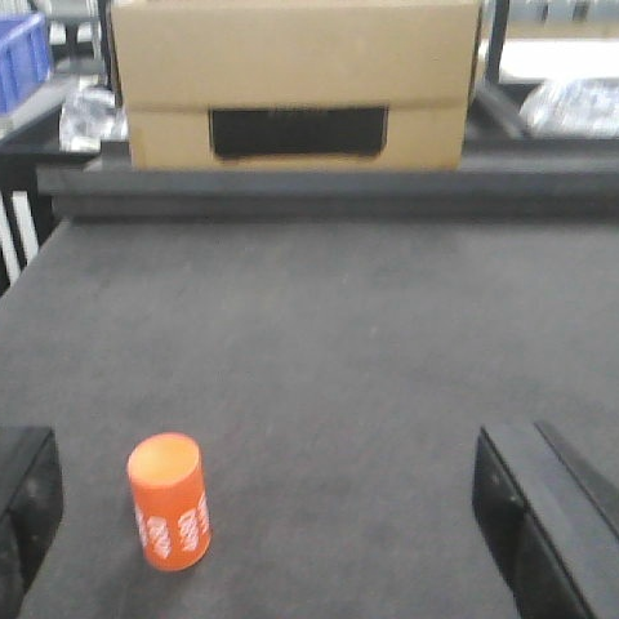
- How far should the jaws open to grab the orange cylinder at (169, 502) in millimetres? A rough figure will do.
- 45 mm.
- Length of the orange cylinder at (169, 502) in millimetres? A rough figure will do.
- 90 mm.
